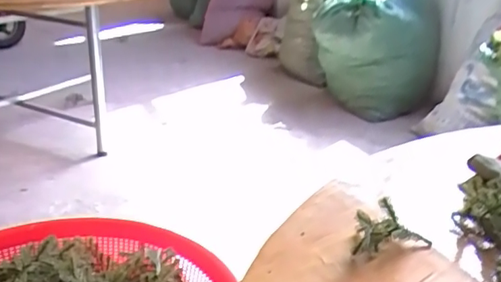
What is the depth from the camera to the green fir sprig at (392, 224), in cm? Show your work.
Edges: (356, 245), (431, 245)
Actual size across the line of sight ≈ 6.8 cm
Size in pixels = 431 − 356 = 75 px
Focal length ≈ 520 px
Distance = focal length × actual size / size in pixels = 520 × 6.8 / 75 = 47.1 cm
